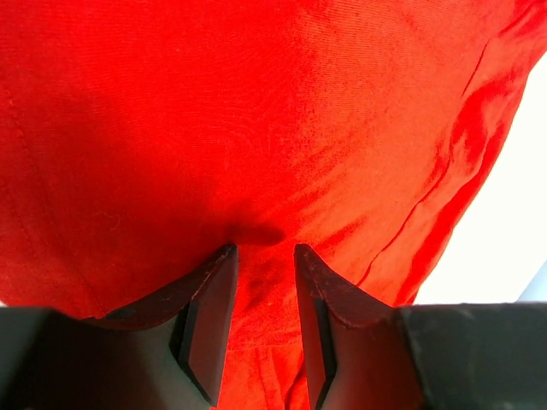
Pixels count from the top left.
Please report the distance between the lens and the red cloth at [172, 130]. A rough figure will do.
4 inches.
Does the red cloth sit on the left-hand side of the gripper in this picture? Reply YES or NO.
YES.
